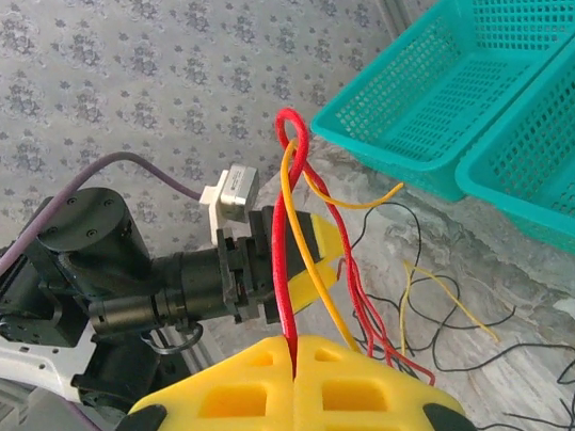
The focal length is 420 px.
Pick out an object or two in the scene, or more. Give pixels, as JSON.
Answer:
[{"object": "red cable", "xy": [280, 245]}]

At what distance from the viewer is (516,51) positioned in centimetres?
62.7

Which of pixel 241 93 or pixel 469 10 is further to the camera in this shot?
pixel 241 93

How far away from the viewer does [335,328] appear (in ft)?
1.636

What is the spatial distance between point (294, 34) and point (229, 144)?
9.49 inches

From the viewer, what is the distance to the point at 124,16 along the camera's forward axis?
0.625m

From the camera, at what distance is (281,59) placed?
777 mm

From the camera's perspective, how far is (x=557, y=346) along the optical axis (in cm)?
36.4

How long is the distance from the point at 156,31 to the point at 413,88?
427mm

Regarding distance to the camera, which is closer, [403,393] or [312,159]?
[403,393]

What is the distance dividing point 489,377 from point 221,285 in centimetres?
25.9

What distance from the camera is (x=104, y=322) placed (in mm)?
301

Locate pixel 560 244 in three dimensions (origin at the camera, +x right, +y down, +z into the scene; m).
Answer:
(0.264, 0.028, 0.399)

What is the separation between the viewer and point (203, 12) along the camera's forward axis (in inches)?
26.72

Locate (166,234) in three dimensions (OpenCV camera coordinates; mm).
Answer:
(-227, 35, 789)

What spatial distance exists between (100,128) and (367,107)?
429mm

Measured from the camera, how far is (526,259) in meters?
0.428

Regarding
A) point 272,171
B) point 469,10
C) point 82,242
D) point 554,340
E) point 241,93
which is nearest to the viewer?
point 82,242
